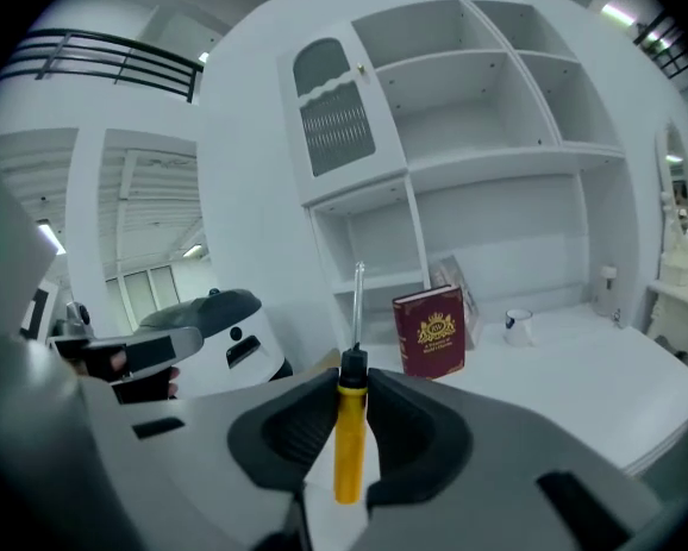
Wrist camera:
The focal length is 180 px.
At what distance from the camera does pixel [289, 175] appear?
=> 81.2 cm
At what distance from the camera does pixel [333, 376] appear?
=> 9.8 cm
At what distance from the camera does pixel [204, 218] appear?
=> 123.0 cm
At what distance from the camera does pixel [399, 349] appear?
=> 56.4 cm
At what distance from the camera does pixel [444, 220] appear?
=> 58.6 cm
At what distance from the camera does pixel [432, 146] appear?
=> 53.3 cm
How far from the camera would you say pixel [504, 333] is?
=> 45.5 cm
